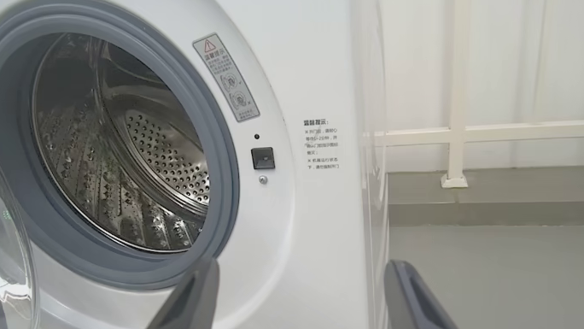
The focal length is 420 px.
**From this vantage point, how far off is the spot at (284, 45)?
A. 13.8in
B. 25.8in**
A

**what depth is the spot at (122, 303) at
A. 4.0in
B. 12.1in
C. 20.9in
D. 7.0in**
C

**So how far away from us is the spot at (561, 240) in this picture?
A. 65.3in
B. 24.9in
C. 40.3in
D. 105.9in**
C

